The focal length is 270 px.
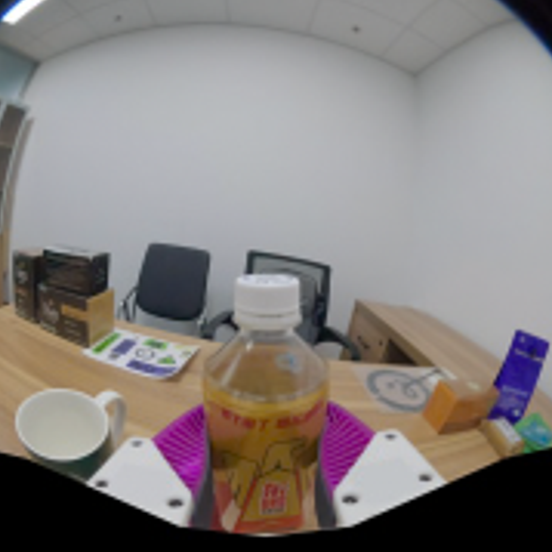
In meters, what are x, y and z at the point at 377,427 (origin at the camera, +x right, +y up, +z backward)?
(0.164, -0.236, -0.356)

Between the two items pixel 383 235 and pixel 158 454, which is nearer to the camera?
pixel 158 454

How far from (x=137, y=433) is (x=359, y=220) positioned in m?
1.61

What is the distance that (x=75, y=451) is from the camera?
0.499 ft

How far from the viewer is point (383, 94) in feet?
4.83

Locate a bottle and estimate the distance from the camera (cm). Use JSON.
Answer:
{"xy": [266, 405], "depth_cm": 8.6}

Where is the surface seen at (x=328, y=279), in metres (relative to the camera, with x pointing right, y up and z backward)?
(0.256, -0.013, -1.299)

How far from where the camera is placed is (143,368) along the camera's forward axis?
38.8 centimetres

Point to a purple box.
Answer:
[519, 374]

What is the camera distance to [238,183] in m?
1.49

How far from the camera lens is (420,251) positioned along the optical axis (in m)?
1.48

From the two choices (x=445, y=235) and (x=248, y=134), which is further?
(x=248, y=134)

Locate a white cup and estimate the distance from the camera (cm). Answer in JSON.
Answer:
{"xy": [66, 427], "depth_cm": 15.6}

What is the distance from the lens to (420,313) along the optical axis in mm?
1336

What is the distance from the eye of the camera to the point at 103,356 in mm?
384

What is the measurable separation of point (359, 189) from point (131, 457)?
67.62 inches

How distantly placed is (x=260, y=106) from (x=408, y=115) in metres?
1.07

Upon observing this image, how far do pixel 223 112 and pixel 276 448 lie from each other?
1.72 metres

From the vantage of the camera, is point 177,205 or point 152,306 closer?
point 152,306

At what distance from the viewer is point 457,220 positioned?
1163mm
